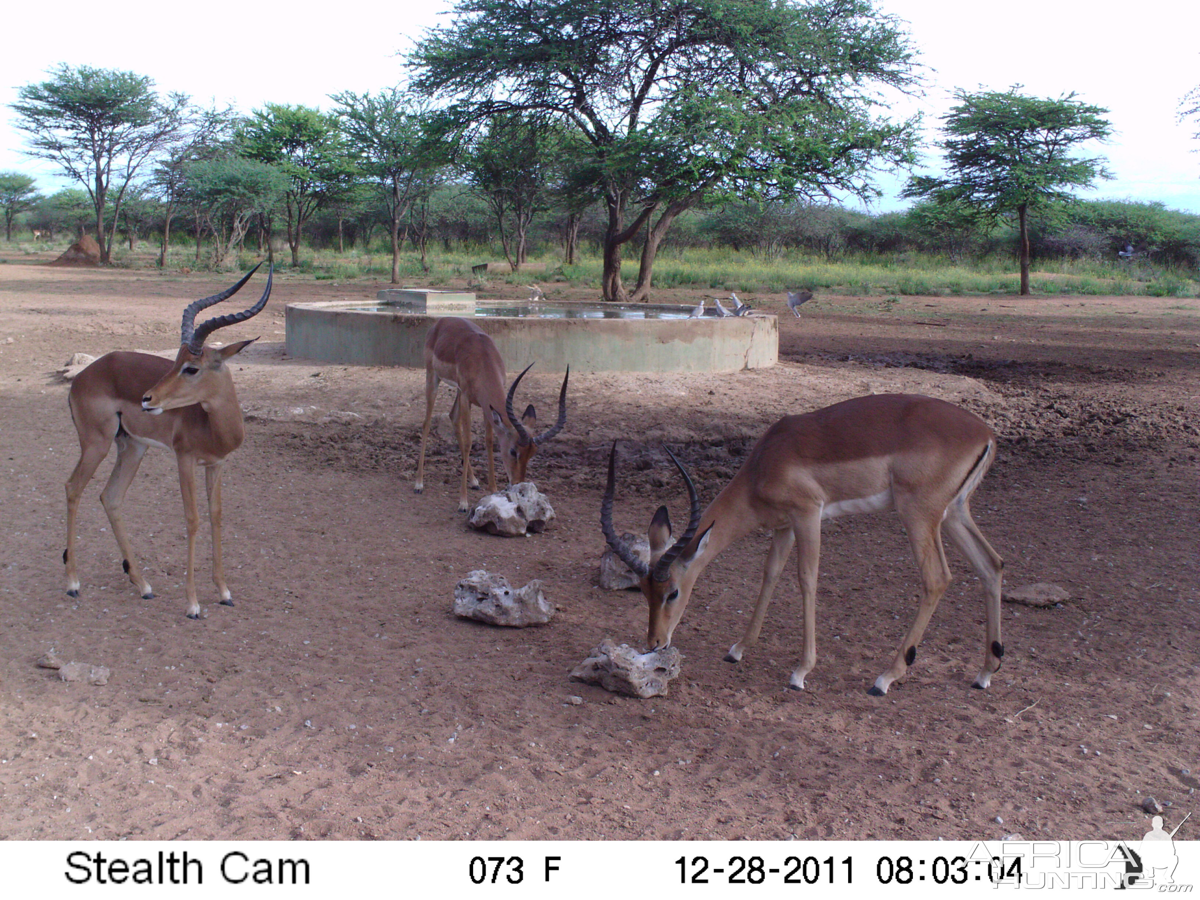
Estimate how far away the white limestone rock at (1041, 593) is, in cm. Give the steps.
Edge pixels: (1002, 595), (1070, 595)
Actual size ≈ 35.6 cm
Apparent size = 1070 - 1002 = 68 px
Focal length ≈ 950 px
Distance = focal length * actual size / apparent size = 950 * 35.6 / 68 = 497.4 cm
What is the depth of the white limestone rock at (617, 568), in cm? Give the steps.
Edge pixels: (625, 531), (625, 589)
Actual size ≈ 31.5 cm
Apparent size = 589 - 531 = 58 px
Distance = focal length * actual size / apparent size = 950 * 31.5 / 58 = 515.9 cm
